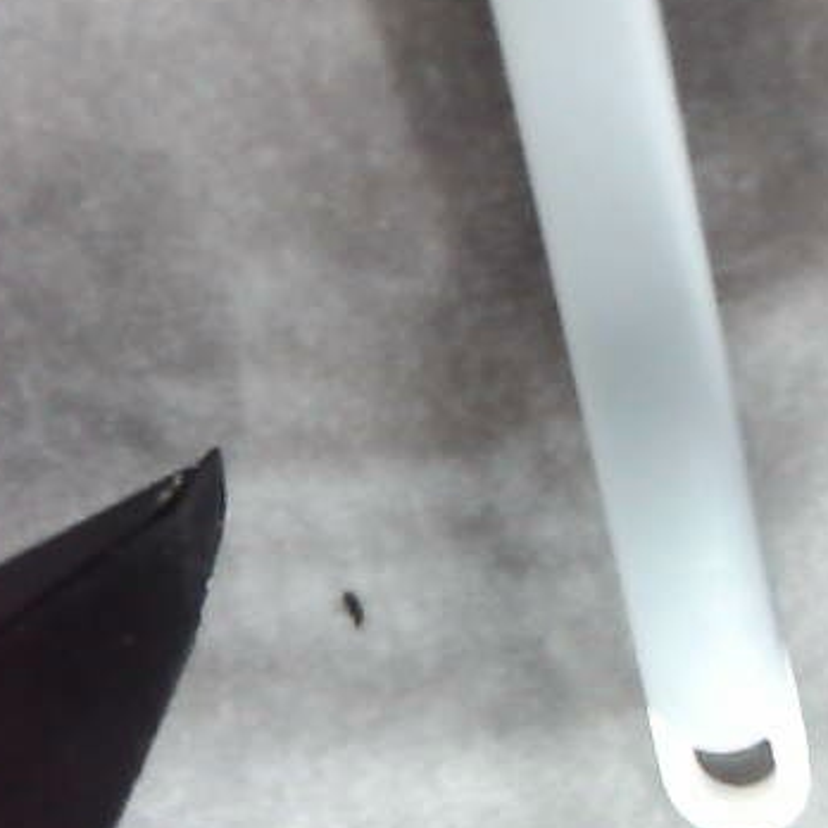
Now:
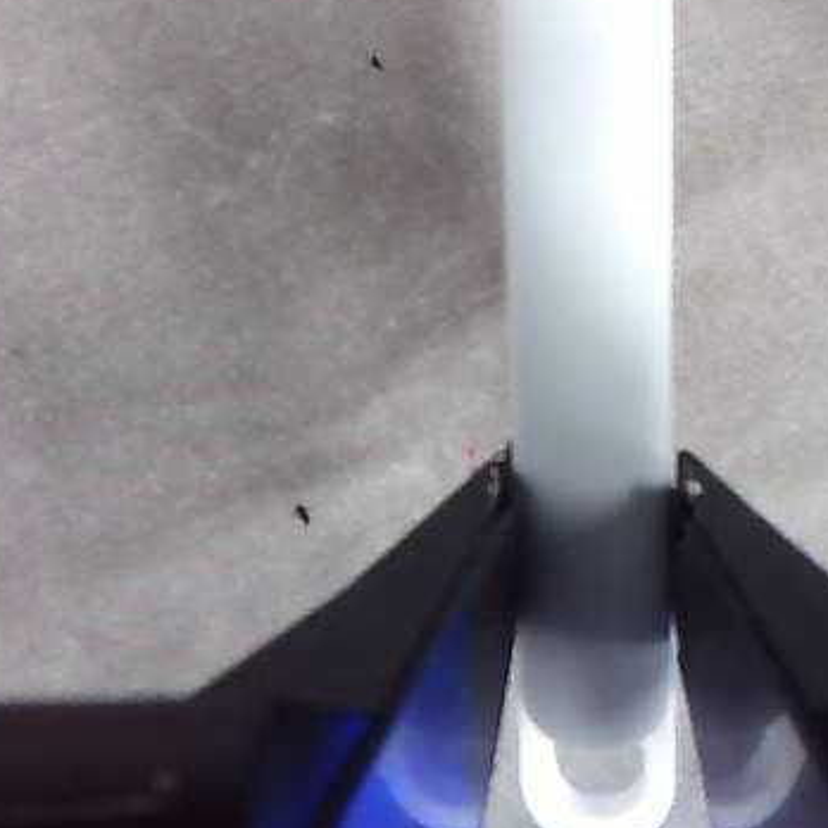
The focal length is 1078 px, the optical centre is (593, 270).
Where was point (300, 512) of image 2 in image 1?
[350, 604]
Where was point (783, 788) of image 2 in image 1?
on the gripper
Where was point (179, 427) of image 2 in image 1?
[153, 410]
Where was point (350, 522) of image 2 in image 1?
[433, 636]
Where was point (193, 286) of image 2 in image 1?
[205, 147]
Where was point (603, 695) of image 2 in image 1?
moved
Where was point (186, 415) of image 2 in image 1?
[168, 390]
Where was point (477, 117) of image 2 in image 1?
out of view
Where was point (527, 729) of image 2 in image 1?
moved
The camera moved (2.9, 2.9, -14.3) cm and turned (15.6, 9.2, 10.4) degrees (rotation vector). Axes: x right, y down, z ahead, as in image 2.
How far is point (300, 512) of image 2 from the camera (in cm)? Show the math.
Match in image 1: (350, 604)
Lens distortion: small
Corrected for the turn = (350, 604) rotated by (-15.6, -9.2, -10.4) degrees = (217, 1060)
Disparity in y = 1060 - 512 = 548 px
Pixels from centre = 1060 - 270 = 790 px
Depth = (focal length × move down - pixels from centre × move ahead) / disparity = (1078 × 2.9 - 790 × (-14.3)) / 548 = (3126.2 - (-11297)) / 548 = 14423.2 / 548 = 26.3 cm
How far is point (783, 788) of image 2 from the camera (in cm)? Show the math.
Match in image 1: it moves with the camera, so can't triangulate
Depth ≈ 8.3 cm
